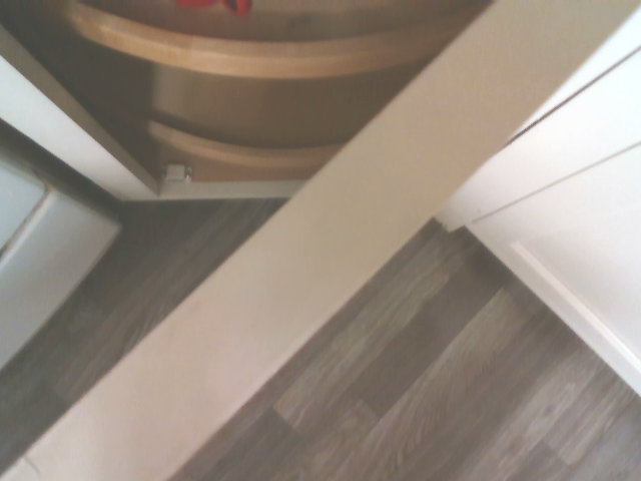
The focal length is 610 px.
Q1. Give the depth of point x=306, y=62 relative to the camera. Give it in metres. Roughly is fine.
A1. 0.46

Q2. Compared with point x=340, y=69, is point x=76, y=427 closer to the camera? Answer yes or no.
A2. yes

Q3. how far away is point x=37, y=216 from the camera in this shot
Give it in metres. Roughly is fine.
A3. 0.58

